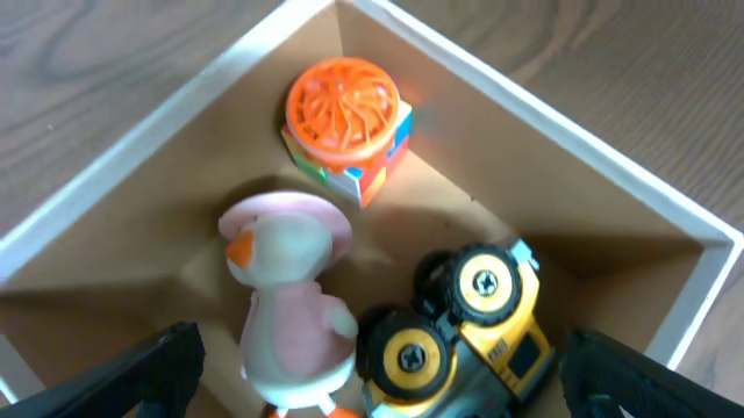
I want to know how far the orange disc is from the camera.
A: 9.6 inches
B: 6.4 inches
B

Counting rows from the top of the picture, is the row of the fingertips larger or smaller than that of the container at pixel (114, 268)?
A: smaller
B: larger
B

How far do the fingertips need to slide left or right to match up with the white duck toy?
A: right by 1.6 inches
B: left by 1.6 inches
B

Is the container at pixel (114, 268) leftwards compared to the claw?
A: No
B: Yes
B

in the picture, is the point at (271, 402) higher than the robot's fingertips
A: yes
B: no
B

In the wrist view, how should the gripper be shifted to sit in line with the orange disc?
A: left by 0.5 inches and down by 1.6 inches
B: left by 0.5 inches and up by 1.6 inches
B

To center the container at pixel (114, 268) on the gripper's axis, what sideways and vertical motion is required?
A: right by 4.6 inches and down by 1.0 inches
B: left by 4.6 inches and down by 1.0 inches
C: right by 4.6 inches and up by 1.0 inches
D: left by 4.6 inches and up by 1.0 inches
B

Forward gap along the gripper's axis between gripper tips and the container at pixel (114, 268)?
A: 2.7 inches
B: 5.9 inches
A

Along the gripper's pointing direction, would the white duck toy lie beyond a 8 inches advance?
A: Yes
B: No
B

